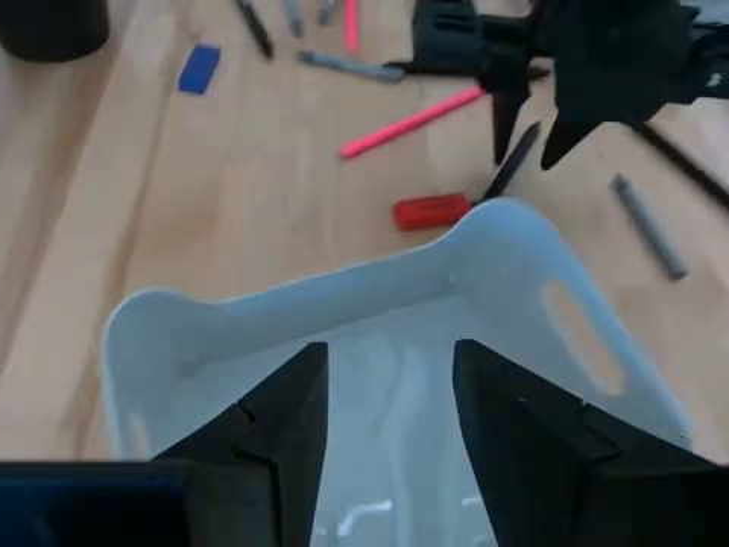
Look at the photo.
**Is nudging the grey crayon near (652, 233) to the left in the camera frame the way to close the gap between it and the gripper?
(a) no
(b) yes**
(b)

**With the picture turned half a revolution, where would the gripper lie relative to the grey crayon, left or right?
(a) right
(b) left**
(a)

